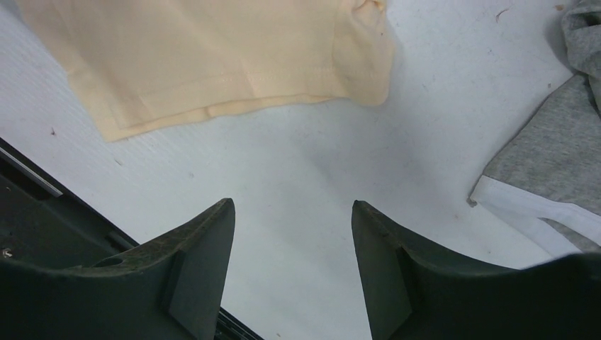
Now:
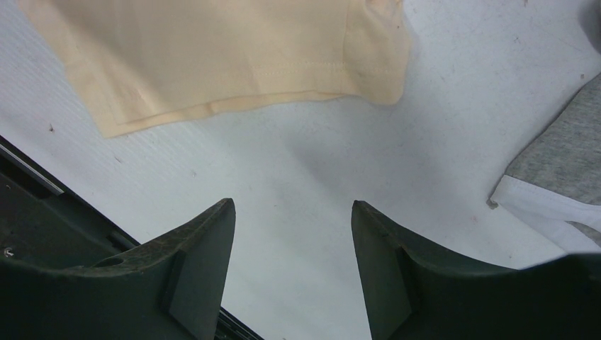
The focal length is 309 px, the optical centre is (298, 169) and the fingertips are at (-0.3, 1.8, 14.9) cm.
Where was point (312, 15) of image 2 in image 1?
[303, 24]
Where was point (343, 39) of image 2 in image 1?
[332, 45]
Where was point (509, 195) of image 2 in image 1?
[486, 194]
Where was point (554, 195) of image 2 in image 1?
[527, 194]
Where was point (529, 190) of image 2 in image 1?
[504, 190]
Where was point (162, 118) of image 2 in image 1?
[161, 122]
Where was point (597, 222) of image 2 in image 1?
[566, 218]
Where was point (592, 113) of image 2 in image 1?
[558, 119]
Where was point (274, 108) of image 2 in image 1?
[268, 112]
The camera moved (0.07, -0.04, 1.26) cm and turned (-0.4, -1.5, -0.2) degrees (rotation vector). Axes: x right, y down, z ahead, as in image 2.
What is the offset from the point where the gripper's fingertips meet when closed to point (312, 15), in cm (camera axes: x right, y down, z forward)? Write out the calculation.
Same point in image 1: (303, 24)
Lens distortion: small
Without the rotation = (303, 24) rotated by (0.4, 1.5, 0.2) degrees = (312, 21)
Parallax in y = 21 − 15 = 6 px, too small to triangulate
Estimated depth ≈ 16.7 cm
Right of the camera = (x − centre x) × depth ÷ focal length = (312 − 298) × 16.7 ÷ 309 = 0.8 cm
Down from the camera = (y − centre y) × depth ÷ focal length = (15 − 169) × 16.7 ÷ 309 = -8.3 cm
From the fingertips = (right, down, depth) − fingertips = (0.8, -8.3, 16.7) − (-0.3, 1.8, 14.9) = (1.1, -10.1, 1.8) cm
If I closed now, would that point be between the fingertips? no
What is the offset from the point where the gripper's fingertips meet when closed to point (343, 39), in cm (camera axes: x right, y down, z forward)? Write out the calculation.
Same point in image 1: (332, 45)
Lens distortion: small
Without the rotation = (332, 45) rotated by (0.4, 1.5, 0.2) degrees = (341, 42)
Parallax in y = 42 − 39 = 3 px, too small to triangulate
Estimated depth ≈ 17.1 cm
Right of the camera = (x − centre x) × depth ÷ focal length = (343 − 298) × 17.1 ÷ 309 = 2.5 cm
Down from the camera = (y − centre y) × depth ÷ focal length = (39 − 169) × 17.1 ÷ 309 = -7.2 cm
From the fingertips = (right, down, depth) − fingertips = (2.5, -7.2, 17.1) − (-0.3, 1.8, 14.9) = (2.8, -9.0, 2.2) cm
If I closed now, would that point be between the fingertips? no
